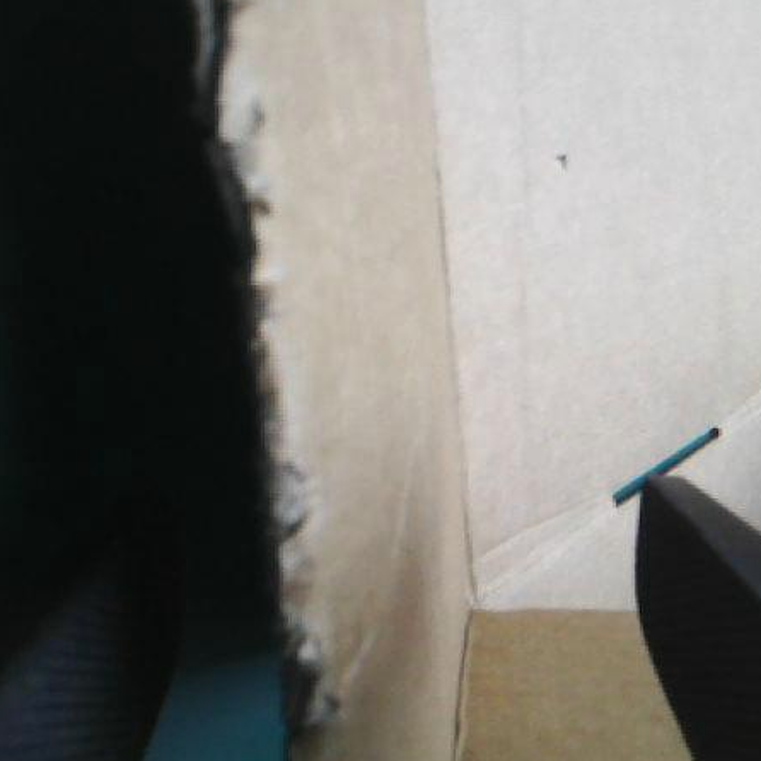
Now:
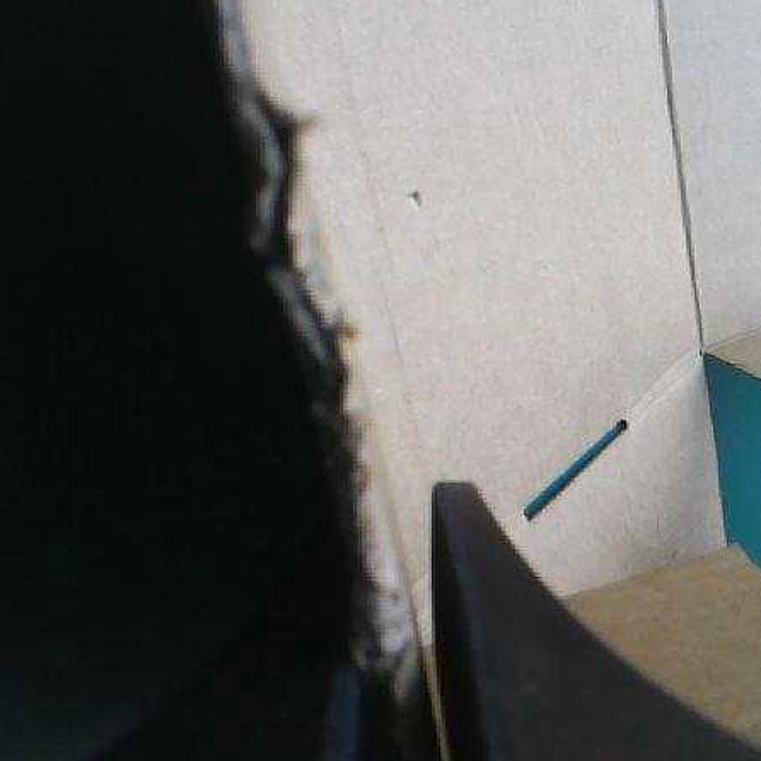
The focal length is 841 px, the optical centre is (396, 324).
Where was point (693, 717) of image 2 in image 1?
on the gripper
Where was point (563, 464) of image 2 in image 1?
[656, 457]
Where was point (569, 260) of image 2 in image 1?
[690, 254]
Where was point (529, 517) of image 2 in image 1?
[618, 503]
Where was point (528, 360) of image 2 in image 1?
[638, 346]
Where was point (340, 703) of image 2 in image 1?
on the gripper
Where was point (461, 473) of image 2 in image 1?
[562, 443]
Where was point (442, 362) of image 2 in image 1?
[562, 329]
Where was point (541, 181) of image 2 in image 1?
[677, 170]
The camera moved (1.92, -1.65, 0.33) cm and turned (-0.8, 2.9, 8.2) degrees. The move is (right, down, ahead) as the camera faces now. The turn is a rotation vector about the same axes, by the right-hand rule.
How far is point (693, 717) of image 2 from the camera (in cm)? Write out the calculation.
In image 1: it moves with the camera, so can't triangulate
Depth by eye ≈ 6.5 cm
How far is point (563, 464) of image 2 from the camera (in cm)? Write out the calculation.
In image 1: (656, 457)
Lens distortion: small
Corrected for the turn = (656, 457) rotated by (0.8, -2.9, -8.2) degrees = (625, 408)
Shift in x = 625 − 563 = 62 px
Pixels from centre = 625 − 396 = 229 px
Depth = (focal length × move right − pixels from centre × move ahead) / shift = (841 × 1.92 − 229 × 0.33) / 62 = (1614.72 − 75.57) / 62 = 1539.15 / 62 = 24.8 cm
